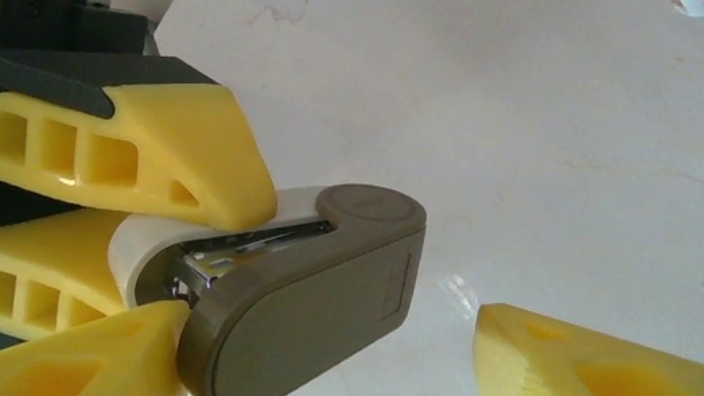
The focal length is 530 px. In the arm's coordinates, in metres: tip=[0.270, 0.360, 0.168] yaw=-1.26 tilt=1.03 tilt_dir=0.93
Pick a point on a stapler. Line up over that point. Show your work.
Stapler: pixel (318, 286)
Going straight down, the gripper lands at: (336, 326)
Offset right in the image ≈ -0.002 m
Offset up in the image ≈ 0.007 m
Image right, in the arm's axes = (cos(yaw), sin(yaw)) = (cos(-1.26), sin(-1.26)) = (0.306, -0.952)
Image up, in the arm's axes = (-sin(yaw), cos(yaw)) = (0.952, 0.306)
Move = offset right × image right + offset up × image up = -0.002 × (0.306, -0.952) + 0.007 × (0.952, 0.306) = (0.006, 0.004) m
Target = tip + move = (0.270, 0.360) + (0.006, 0.004) = (0.276, 0.364) m
Distance to move = √(0.006² + 0.004²) = 0.007 m
Already lined up (within 0.02 m)? 0.007 < 0.02, so yes
